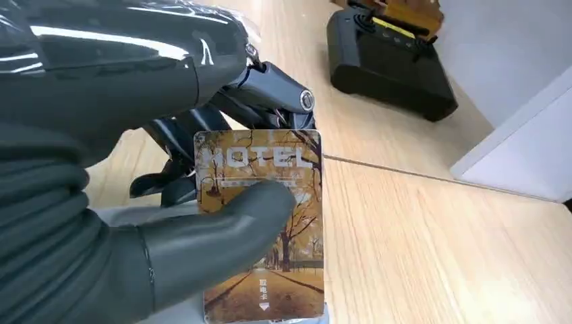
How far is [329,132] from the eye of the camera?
0.27 meters

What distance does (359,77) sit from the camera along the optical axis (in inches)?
12.32

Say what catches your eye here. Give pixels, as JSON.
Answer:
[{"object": "card", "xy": [301, 244]}]

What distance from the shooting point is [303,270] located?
5.05 inches

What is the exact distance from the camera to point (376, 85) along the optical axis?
0.32 meters

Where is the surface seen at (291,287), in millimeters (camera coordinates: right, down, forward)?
(0, 55, 127)

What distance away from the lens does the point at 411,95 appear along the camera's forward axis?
1.093 ft

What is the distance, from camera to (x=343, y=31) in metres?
0.34

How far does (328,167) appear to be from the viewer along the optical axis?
0.24 m

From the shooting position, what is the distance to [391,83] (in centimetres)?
32.0
